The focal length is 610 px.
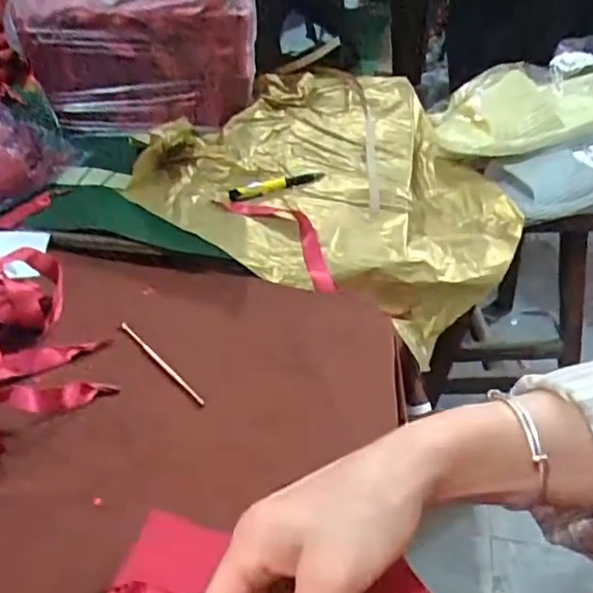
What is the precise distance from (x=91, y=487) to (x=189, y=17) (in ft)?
1.72

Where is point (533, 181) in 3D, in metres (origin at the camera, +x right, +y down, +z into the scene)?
(0.311, -0.152, 0.798)

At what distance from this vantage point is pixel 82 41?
71.4 cm

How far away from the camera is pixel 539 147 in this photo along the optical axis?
31.84 inches

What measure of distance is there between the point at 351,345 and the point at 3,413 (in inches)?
11.62

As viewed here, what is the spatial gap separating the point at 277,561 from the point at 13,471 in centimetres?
24.7

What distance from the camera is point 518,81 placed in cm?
82.9

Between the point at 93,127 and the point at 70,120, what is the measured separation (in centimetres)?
2.9

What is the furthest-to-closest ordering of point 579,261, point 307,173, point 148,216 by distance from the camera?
1. point 579,261
2. point 307,173
3. point 148,216

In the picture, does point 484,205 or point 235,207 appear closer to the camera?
point 235,207

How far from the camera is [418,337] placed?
65.3cm

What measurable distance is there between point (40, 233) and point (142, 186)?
0.12m

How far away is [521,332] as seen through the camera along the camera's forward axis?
1.37 metres

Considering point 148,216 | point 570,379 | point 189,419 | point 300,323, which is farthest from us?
point 148,216

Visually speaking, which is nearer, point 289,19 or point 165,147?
point 165,147

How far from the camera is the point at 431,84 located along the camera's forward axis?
8.974ft

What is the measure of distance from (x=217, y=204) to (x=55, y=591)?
0.42 meters

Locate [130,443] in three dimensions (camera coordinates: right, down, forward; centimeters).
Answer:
(-12.2, 10.8, 44.6)

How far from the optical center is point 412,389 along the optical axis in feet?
2.04

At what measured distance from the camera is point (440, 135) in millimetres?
839

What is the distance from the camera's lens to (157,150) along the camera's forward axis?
0.69m

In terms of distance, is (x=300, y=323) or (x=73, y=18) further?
(x=73, y=18)

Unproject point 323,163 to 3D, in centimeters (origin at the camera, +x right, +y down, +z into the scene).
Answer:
(3.3, -16.7, 76.2)
